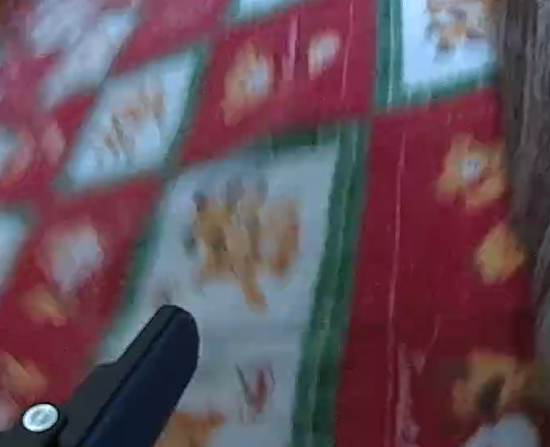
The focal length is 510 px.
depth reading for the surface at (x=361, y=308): 0.133 meters
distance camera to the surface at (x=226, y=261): 0.168 meters
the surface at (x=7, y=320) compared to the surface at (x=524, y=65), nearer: the surface at (x=524, y=65)
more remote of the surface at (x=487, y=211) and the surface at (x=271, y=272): the surface at (x=271, y=272)
